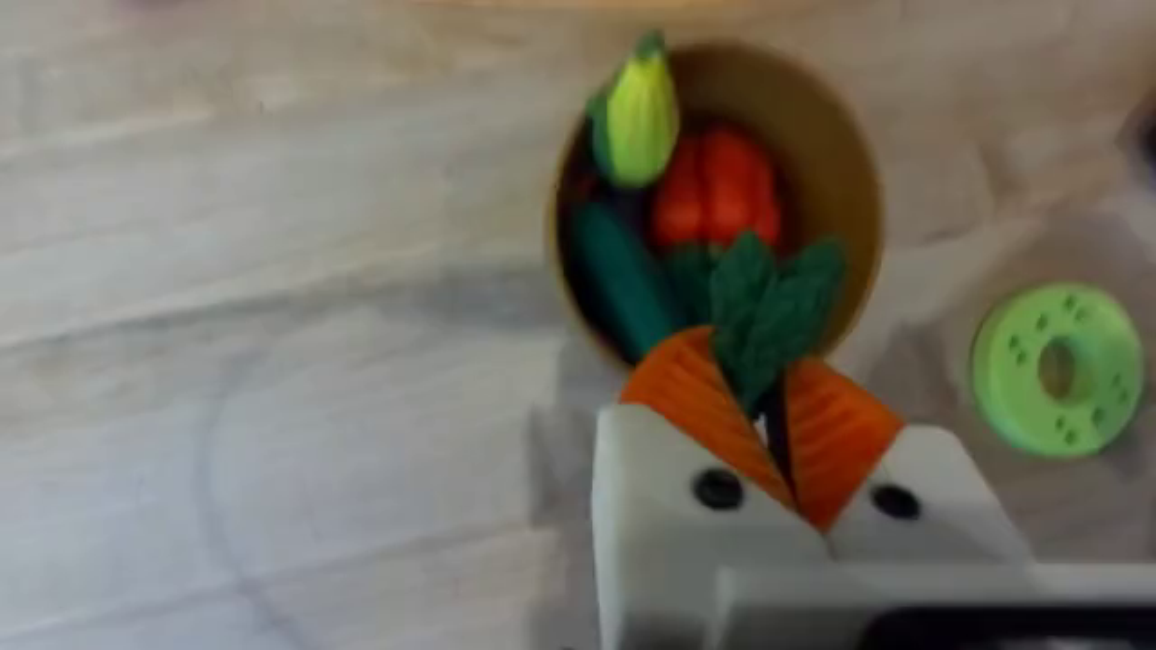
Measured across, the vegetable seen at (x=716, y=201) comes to 53 millimetres.
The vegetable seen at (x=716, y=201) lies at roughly 294 millimetres from the camera.
